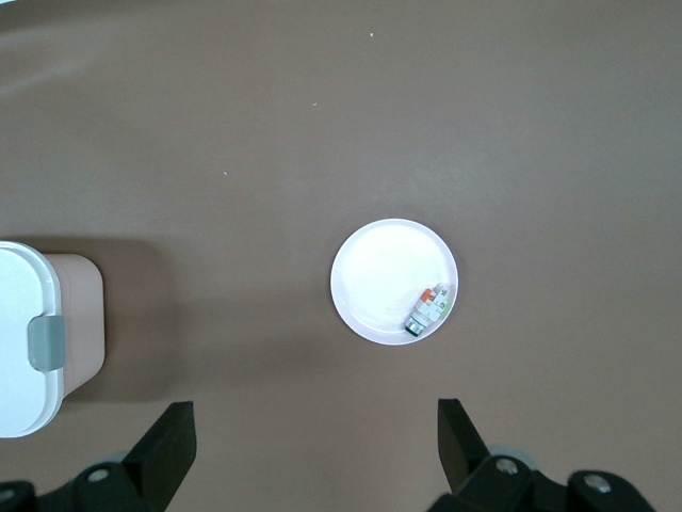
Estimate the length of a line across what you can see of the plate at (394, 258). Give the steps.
Actual span: about 18.4 cm
Edges: (330, 282), (457, 282)
Span in pixels = 457 - 330 = 127 px
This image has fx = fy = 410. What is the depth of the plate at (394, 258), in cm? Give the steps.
Depth = focal length * actual span / span in pixels = 410 * 18.4 / 127 = 59.4 cm
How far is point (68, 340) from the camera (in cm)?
52.1
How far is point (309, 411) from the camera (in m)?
0.63
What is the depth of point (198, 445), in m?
0.65
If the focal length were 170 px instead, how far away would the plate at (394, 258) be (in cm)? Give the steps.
Depth = focal length * actual span / span in pixels = 170 * 18.4 / 127 = 24.6 cm
